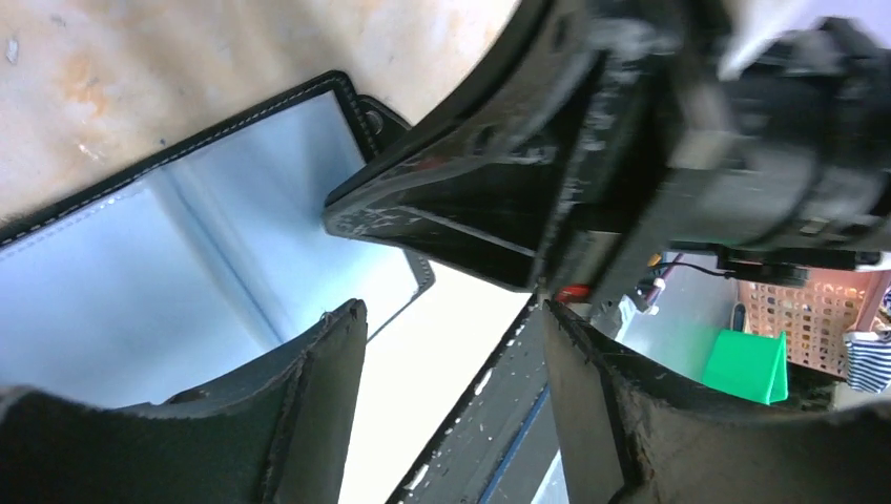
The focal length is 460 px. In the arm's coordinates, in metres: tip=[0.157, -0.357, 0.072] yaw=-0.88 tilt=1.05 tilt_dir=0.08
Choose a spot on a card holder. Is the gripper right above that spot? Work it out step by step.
Card holder: at (178, 270)
Where the gripper would land: (350, 289)
Gap right in the picture ≈ -0.065 m
Gap up in the picture ≈ 0.014 m
Picture right, in the arm's axes = (cos(yaw), sin(yaw)) = (cos(-0.88), sin(-0.88)) = (0.637, -0.771)
Picture up, in the arm's axes = (-sin(yaw), cos(yaw)) = (0.771, 0.637)
Move = gap right × picture right + gap up × picture up = -0.065 × (0.637, -0.771) + 0.014 × (0.771, 0.637) = (-0.031, 0.059) m
New position = tip + move = (0.157, -0.357) + (-0.031, 0.059) = (0.126, -0.298) m
Length of the move = √((-0.031)² + 0.059²) = 0.067 m
Lined up (within 0.02 m)? 0.067 ≥ 0.02, so no
